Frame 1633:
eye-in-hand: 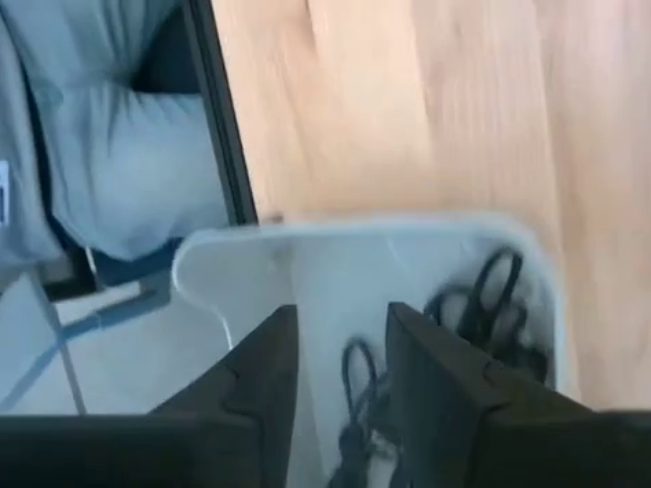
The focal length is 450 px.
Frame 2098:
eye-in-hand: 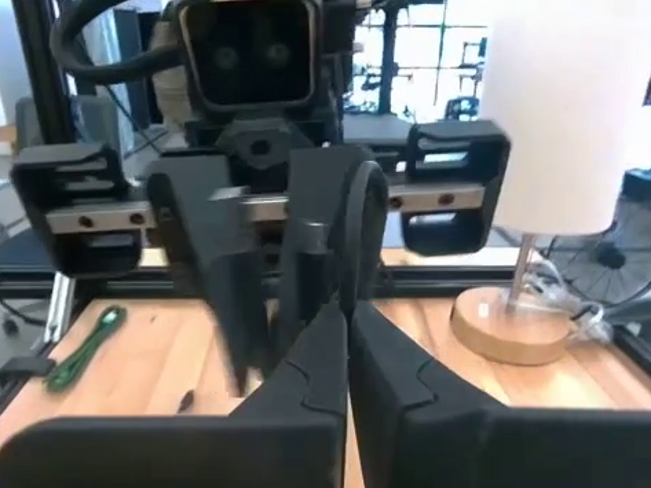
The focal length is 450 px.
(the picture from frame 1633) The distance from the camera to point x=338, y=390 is 9.8 inches.
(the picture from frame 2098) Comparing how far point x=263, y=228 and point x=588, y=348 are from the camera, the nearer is point x=263, y=228.
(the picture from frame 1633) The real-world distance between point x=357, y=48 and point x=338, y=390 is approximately 6.9 inches.
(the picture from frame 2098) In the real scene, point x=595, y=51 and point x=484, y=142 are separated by 13.9 inches, point to point.
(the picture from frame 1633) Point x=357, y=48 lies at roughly 8.1 inches from the camera.
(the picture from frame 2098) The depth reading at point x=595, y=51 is 16.8 inches.
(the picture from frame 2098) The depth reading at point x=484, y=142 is 6.5 inches.
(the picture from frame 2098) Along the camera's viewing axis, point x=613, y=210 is 19.7 inches out.
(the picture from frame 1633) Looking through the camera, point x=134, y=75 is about 24.8 inches away.
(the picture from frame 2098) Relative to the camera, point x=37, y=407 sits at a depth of 18.0 inches.
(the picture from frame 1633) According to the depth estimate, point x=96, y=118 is 23.4 inches from the camera.
